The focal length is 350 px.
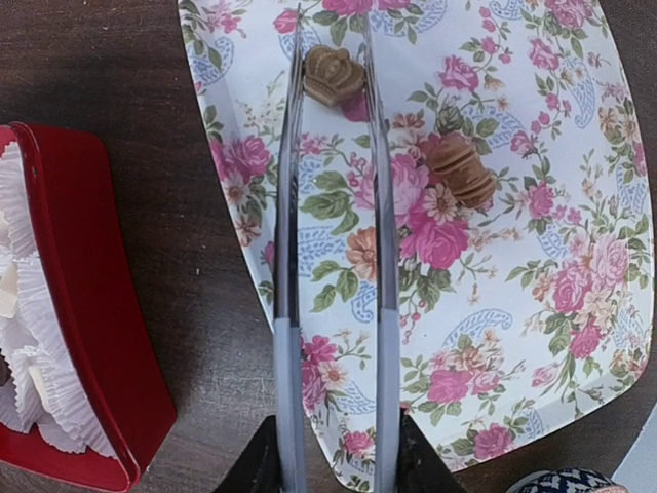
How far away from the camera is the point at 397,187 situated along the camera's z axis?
15.0 centimetres

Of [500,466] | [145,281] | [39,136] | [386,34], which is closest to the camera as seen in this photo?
[39,136]

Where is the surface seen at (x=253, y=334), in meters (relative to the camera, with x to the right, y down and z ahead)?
(-0.040, 0.045, 0.167)

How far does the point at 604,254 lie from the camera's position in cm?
15.5

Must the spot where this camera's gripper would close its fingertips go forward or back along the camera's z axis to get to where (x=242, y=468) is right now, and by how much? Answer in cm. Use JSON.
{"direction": "back", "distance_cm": 2.8}

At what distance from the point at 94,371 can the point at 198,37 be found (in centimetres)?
15.2

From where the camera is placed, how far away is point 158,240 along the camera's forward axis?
0.16m

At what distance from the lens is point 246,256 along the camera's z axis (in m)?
0.14

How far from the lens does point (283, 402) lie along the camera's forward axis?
7.5 centimetres

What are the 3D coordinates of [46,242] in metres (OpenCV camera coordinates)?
(-0.110, 0.000, 0.103)

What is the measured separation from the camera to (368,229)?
0.15 meters

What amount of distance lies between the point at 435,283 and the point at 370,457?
0.11 meters

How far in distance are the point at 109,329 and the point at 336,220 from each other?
4.58 inches

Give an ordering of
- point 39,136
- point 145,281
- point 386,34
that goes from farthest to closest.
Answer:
point 145,281 > point 386,34 > point 39,136

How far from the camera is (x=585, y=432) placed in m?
0.18

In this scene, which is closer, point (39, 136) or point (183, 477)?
point (39, 136)

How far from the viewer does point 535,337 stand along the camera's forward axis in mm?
164

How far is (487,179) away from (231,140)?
110mm

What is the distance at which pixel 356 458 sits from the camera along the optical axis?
17.7cm

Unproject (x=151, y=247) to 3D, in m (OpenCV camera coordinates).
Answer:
(-0.091, 0.002, 0.159)

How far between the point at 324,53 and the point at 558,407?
0.23 m

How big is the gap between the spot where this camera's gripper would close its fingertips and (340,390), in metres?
0.08

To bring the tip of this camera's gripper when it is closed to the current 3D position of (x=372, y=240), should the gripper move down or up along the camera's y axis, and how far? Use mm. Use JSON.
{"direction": "up", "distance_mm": 56}

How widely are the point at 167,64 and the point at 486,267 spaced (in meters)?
0.18

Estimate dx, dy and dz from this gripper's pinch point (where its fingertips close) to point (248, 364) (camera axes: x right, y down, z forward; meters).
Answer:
(-0.045, 0.008, 0.077)

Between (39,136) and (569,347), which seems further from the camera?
(569,347)

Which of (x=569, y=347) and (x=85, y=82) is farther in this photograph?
(x=569, y=347)
